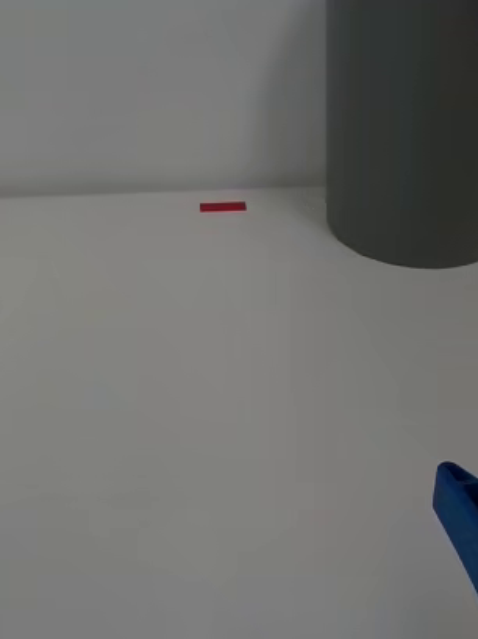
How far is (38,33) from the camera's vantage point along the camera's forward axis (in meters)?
0.538

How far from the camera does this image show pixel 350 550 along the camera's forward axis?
30.5 cm

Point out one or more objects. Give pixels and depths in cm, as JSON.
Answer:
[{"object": "gray bin", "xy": [447, 107], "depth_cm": 42.5}]

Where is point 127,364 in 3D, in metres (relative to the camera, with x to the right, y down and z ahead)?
(-0.077, 0.031, 0.420)

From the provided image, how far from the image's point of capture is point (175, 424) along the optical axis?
374 millimetres

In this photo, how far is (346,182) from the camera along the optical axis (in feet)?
1.700

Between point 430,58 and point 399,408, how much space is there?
0.230 metres

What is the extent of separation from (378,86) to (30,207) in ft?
1.199

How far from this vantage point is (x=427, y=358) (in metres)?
0.425

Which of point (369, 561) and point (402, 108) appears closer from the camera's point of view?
point (369, 561)

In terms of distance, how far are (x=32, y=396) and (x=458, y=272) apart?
0.351 m

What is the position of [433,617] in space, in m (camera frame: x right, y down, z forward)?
(0.087, 0.133, 0.278)

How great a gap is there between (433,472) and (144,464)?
0.160m

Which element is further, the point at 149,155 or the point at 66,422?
the point at 149,155

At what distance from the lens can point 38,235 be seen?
22.50 inches

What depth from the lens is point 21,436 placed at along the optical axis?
1.195 feet

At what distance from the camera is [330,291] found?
1.620 feet

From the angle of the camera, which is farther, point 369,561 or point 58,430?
point 58,430
